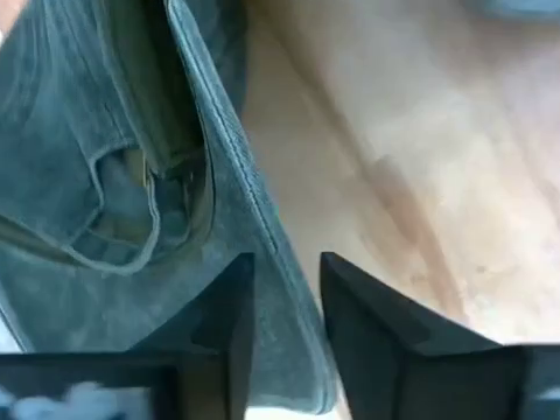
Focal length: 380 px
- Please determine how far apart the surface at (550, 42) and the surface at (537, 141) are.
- Looks like 0.028 m.
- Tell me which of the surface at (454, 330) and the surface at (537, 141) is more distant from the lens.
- The surface at (537, 141) is deeper.
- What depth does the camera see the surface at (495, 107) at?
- Its depth is about 0.119 m.
